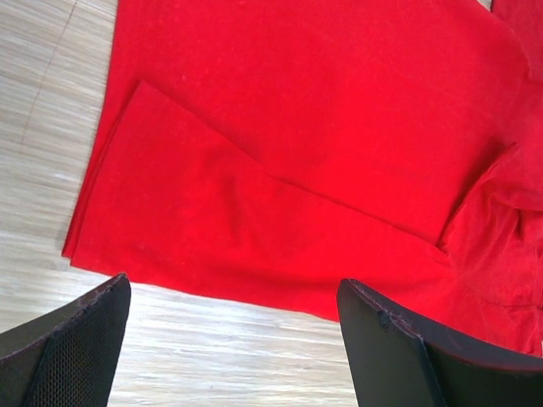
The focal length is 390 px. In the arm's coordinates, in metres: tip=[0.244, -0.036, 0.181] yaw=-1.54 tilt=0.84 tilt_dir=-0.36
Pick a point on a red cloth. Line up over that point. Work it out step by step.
Red cloth: at (294, 144)
Spot straight below the gripper: (152, 233)
Offset right in the image ~ 0.124 m
Offset up in the image ~ 0.072 m
Image right, in the arm's axes = (cos(yaw), sin(yaw)) = (cos(-1.54), sin(-1.54)) = (0.031, -1.000)
Image up, in the arm's axes = (-sin(yaw), cos(yaw)) = (1.000, 0.031)
Move = offset right * image right + offset up * image up = 0.124 * (0.031, -1.000) + 0.072 * (1.000, 0.031) = (0.076, -0.122) m
Goal = tip + move = (0.244, -0.036) + (0.076, -0.122) = (0.320, -0.158) m
Length of the move = sqrt(0.076**2 + (-0.122)**2) = 0.144 m
Lined up before the move (within 0.02 m)? 0.144 >= 0.02, so no
